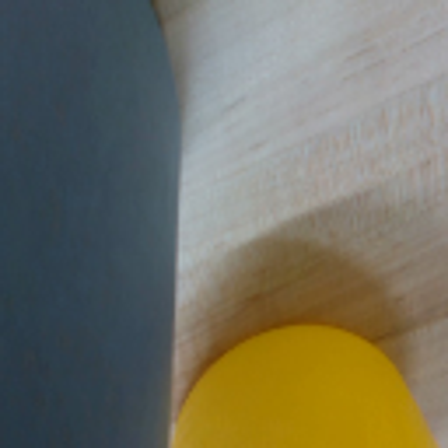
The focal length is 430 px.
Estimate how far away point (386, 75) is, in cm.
10.5
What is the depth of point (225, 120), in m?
0.107
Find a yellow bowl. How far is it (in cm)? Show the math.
Location: (302, 390)
Edges: (194, 386), (404, 386)
Apparent span = 404 − 194 = 210 px
Physical span ≈ 6.4 cm
Depth = focal length × physical span ÷ apparent span = 430 × 6.4 ÷ 210 = 13.1 cm
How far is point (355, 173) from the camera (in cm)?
11.6
